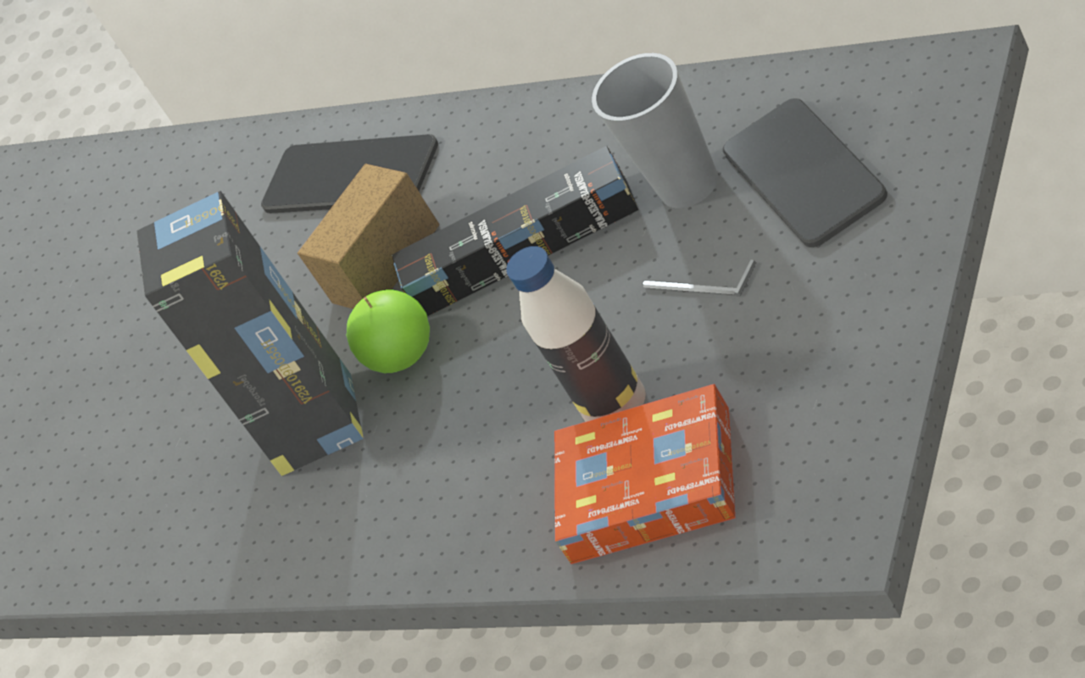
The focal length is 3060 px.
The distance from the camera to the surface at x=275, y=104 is 9.9 ft.
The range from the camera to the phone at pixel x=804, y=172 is 7.3 ft.
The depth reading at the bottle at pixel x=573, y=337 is 6.8 ft.
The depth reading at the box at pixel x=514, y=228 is 7.5 ft.
